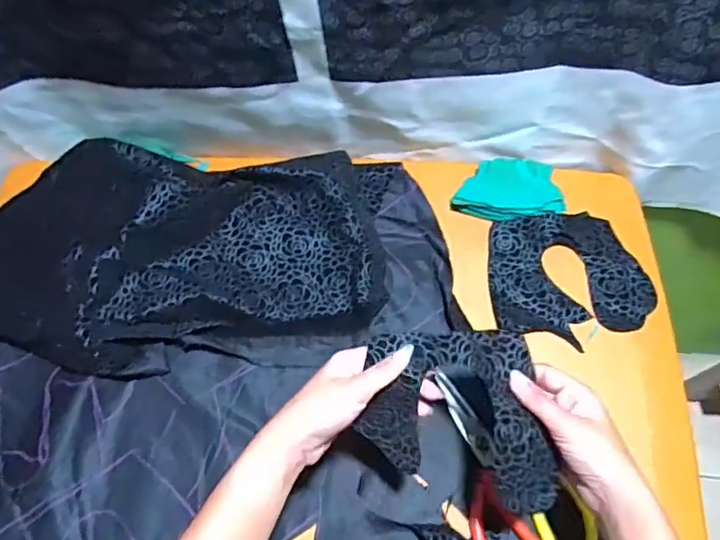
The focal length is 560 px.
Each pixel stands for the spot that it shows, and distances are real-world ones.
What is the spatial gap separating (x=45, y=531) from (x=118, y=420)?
0.106m

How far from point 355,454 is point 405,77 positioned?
1.173ft

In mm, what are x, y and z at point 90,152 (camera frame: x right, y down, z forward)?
(-281, -122, 593)

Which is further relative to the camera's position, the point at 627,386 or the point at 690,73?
the point at 627,386

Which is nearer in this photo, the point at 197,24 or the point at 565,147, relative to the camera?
the point at 197,24

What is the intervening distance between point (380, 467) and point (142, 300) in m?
0.280

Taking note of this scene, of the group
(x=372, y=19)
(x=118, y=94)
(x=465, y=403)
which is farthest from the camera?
(x=118, y=94)

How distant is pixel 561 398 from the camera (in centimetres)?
42.8

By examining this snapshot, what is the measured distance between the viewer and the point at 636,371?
56.2 centimetres

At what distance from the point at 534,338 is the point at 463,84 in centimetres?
26.5

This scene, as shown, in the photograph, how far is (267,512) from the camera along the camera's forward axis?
1.218ft

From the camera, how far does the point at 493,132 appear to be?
0.620 meters

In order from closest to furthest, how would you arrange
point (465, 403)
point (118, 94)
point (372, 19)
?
point (372, 19), point (465, 403), point (118, 94)

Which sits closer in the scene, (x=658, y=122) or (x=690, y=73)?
(x=690, y=73)

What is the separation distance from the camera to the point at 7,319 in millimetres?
582

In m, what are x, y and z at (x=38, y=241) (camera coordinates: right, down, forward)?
(-0.336, -0.029, 0.594)

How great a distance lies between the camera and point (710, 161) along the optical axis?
0.605 m

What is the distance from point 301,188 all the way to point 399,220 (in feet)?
0.371

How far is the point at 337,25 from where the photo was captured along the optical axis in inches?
19.05

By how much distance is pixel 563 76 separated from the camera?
55.0cm

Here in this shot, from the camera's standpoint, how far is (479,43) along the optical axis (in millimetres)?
498

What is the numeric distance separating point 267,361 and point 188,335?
8.3 cm

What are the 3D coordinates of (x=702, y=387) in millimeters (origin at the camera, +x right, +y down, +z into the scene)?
(654, 224, 1063)
